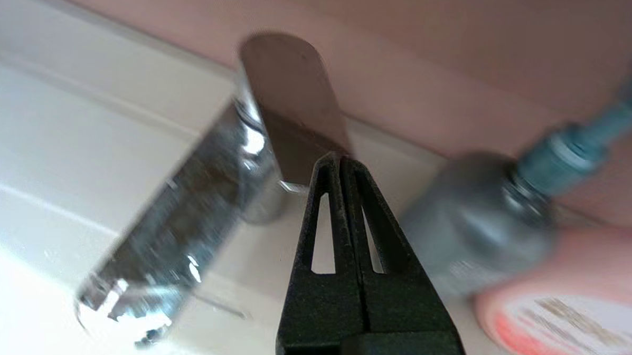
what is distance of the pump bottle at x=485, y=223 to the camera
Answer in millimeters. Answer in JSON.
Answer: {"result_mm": 148}
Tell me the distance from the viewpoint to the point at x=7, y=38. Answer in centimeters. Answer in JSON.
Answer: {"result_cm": 30.1}
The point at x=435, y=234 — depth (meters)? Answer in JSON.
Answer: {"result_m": 0.171}
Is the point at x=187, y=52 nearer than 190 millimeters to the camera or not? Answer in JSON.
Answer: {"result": false}
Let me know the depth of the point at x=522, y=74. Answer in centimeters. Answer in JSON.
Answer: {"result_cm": 20.8}
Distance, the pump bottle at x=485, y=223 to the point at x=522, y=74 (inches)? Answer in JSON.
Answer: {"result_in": 4.6}
